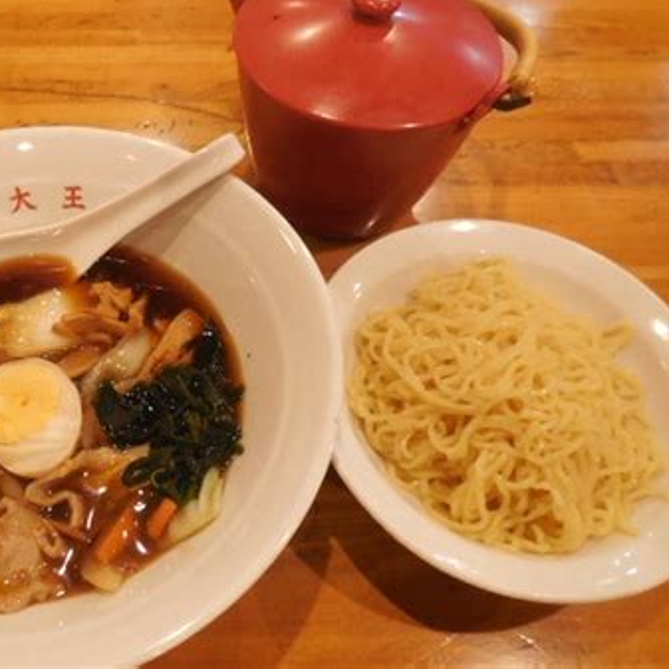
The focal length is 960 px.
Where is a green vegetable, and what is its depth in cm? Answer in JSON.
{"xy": [177, 421], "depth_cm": 39.3}
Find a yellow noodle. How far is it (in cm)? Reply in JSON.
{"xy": [507, 413], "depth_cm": 41.9}
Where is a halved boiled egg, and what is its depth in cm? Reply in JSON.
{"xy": [28, 415], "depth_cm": 37.8}
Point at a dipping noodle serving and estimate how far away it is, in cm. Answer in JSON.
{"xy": [32, 431], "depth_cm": 37.6}
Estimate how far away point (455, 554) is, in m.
0.37
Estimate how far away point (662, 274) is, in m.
0.51
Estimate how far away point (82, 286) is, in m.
0.43
